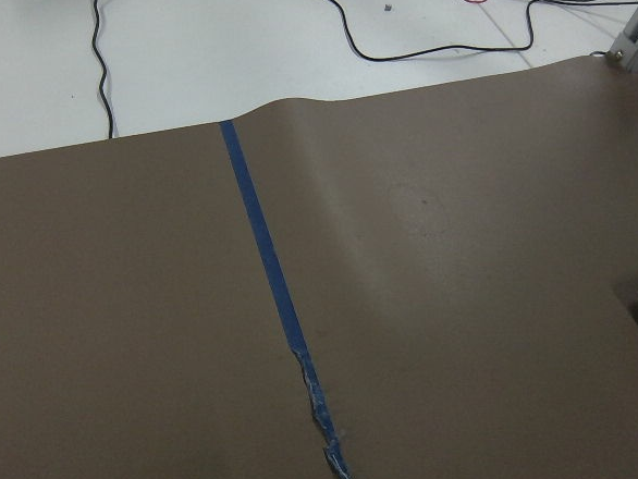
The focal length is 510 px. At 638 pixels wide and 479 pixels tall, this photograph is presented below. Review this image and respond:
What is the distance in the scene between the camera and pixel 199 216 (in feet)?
1.144

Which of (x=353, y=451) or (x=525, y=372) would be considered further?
(x=525, y=372)

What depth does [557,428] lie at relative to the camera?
0.282m

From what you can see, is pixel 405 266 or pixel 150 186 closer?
pixel 405 266

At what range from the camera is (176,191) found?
35.9 cm

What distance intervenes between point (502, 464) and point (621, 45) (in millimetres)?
397

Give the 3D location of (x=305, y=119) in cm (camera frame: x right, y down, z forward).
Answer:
(-1.1, -9.6, 40.5)

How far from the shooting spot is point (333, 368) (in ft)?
0.964

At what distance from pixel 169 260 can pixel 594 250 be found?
291 millimetres

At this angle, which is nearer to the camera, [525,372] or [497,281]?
[525,372]

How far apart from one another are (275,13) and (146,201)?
0.419 metres

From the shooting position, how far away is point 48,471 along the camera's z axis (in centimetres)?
25.4

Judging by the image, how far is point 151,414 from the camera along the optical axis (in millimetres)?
273

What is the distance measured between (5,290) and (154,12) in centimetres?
46.5

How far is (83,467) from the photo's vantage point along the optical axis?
25.6 cm

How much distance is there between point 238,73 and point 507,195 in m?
0.357

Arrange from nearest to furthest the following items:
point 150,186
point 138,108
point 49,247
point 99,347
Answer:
point 99,347 → point 49,247 → point 150,186 → point 138,108

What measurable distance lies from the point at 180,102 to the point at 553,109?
14.78 inches

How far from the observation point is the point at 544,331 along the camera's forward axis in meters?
0.315

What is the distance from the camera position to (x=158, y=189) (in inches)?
14.13

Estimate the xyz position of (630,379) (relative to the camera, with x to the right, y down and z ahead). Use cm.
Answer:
(18.7, 8.4, 30.0)

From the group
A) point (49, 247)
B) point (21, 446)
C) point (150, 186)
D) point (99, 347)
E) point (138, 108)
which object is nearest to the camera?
point (21, 446)

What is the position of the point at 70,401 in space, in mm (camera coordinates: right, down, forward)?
(-135, 88, 274)
